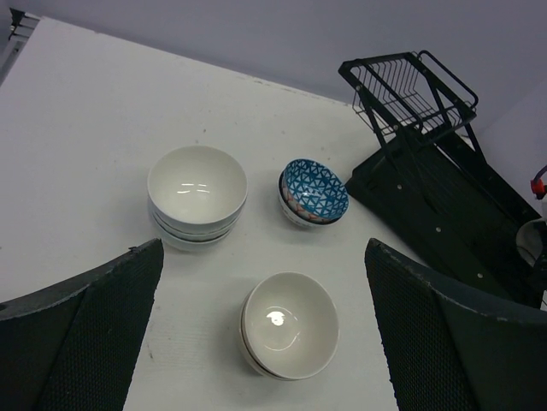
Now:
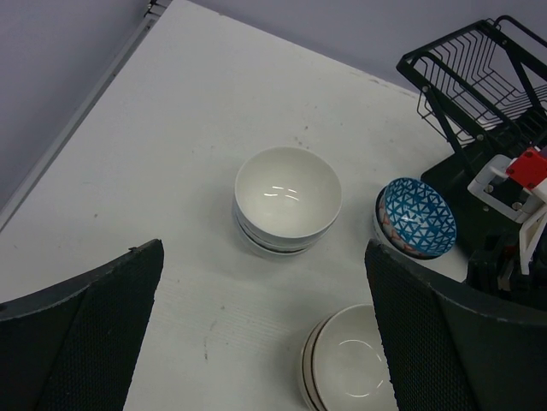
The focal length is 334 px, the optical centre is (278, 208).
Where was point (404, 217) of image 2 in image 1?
[305, 193]
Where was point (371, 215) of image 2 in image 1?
[277, 196]
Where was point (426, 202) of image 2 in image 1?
[321, 177]
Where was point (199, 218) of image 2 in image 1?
[116, 230]
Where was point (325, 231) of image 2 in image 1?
[238, 212]
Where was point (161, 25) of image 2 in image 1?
[32, 46]
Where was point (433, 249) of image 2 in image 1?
[333, 214]
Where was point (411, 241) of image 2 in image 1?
[315, 212]
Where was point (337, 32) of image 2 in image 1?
[216, 41]
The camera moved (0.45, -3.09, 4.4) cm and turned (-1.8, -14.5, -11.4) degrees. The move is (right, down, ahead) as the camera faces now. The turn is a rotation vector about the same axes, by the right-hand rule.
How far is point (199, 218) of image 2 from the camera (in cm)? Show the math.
In image 1: (116, 230)
Lens distortion: small
Without the rotation = (116, 230) rotated by (1.8, 14.5, 11.4) degrees = (210, 196)
Shift in y = 196 - 218 = -22 px
Pixels from centre = 196 - 208 = -12 px
Depth = (focal length * move down - pixels from centre * move ahead) / shift = (334 * (-3.09) - (-12) * 4.4) / (-22) = (-1032.06 - (-52.8)) / (-22) = -979.26 / (-22) = 44.5 cm
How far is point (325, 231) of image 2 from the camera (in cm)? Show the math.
In image 1: (238, 212)
Lens distortion: small
Without the rotation = (238, 212) rotated by (1.8, 14.5, 11.4) degrees = (323, 202)
Shift in y = 202 - 231 = -29 px
Pixels from centre = 202 - 208 = -6 px
Depth = (focal length * move down - pixels from centre * move ahead) / shift = (334 * (-3.09) - (-6) * 4.4) / (-29) = (-1032.06 - (-26.4)) / (-29) = -1005.66 / (-29) = 34.7 cm
